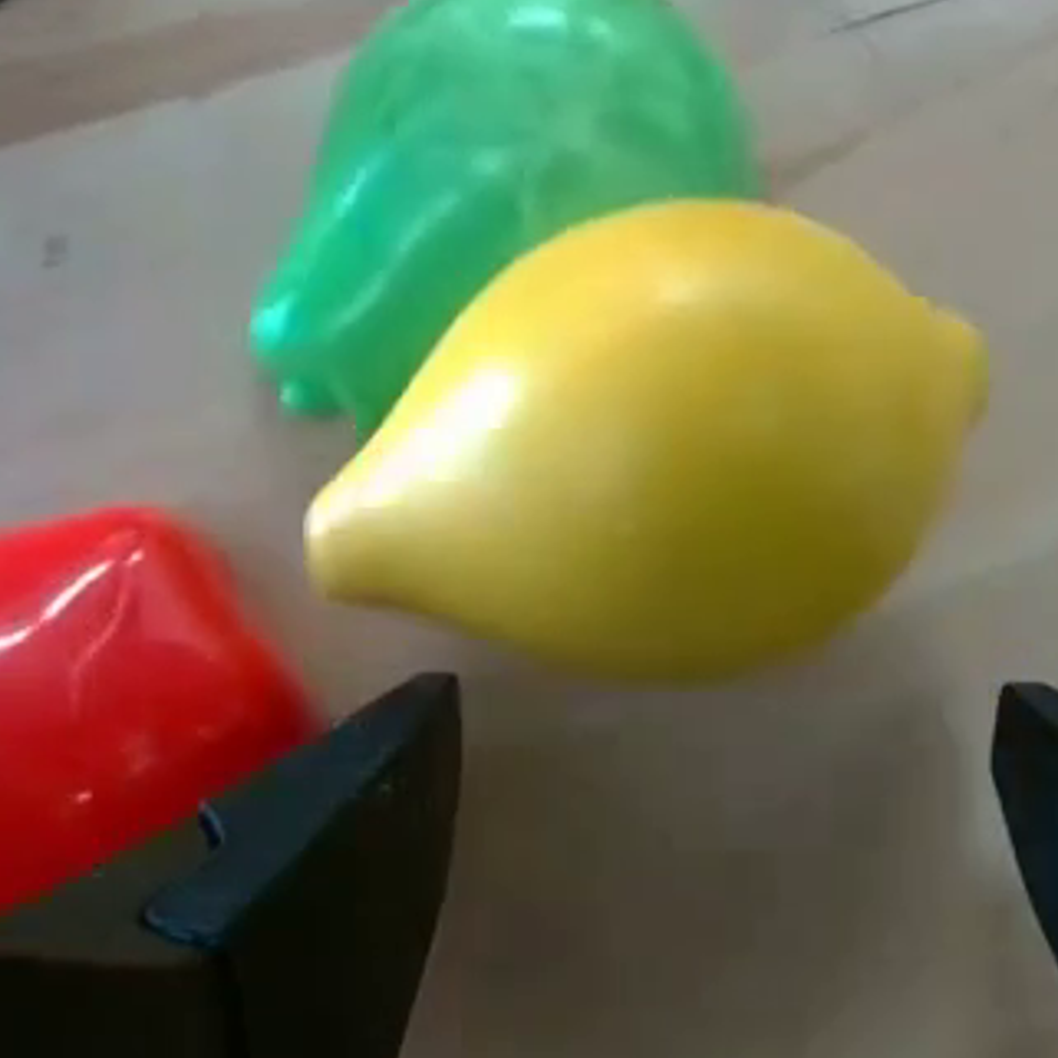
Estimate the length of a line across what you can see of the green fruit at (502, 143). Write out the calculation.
Physical size: about 5.6 cm
Opposite edges: (260, 290), (692, 29)
Size in pixels = sqrt((692 - 260)^2 + (290 - 29)^2) = 505 px
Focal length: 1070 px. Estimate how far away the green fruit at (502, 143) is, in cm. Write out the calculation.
Distance = focal length * physical size / size in pixels = 1070 * 5.6 / 505 = 11.9 cm
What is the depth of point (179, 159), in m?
0.13
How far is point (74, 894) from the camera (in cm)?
6.4
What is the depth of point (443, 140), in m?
0.11
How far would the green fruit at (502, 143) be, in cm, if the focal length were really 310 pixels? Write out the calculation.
Distance = focal length * physical size / size in pixels = 310 * 5.6 / 505 = 3.4 cm
